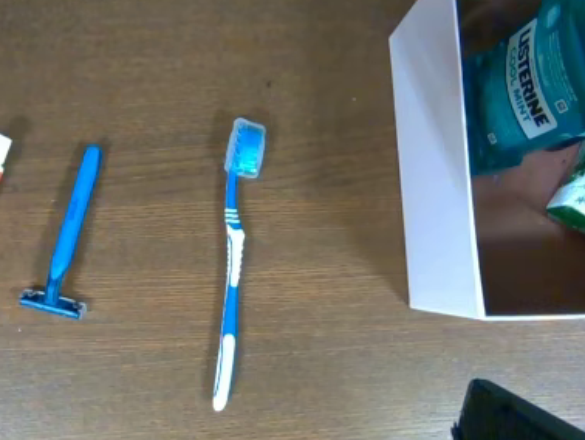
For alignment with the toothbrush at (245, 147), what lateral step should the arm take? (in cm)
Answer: 1.6 cm right, more or less.
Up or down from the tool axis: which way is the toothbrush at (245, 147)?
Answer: You'd move down.
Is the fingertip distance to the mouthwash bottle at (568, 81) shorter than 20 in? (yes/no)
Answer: yes
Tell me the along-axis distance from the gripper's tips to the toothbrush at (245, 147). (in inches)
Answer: 9.8 in.
